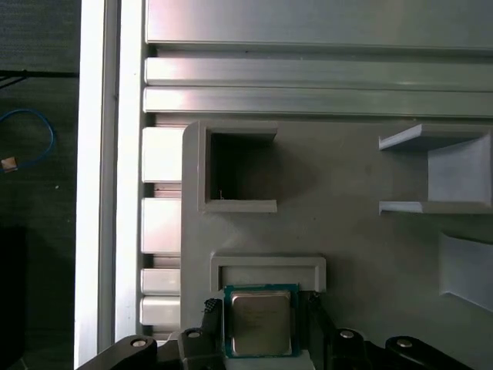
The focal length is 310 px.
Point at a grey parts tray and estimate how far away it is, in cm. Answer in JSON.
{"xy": [326, 171], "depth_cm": 16.6}
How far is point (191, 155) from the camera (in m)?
0.164
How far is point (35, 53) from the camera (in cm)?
102.9
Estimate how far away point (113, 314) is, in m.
0.172
